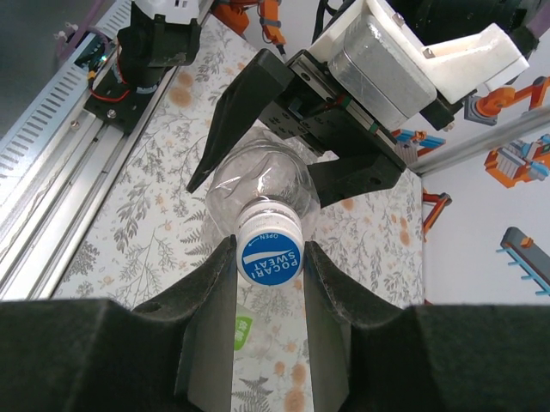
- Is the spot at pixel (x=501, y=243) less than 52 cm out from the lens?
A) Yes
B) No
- B) No
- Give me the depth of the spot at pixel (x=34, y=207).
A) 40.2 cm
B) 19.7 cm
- A) 40.2 cm
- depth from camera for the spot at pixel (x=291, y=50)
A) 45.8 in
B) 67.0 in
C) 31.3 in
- C) 31.3 in
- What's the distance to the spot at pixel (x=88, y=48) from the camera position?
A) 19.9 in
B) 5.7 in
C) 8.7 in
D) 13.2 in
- A) 19.9 in
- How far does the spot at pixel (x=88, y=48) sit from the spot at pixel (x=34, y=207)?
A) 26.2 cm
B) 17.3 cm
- A) 26.2 cm
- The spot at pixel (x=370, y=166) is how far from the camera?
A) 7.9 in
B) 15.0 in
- A) 7.9 in
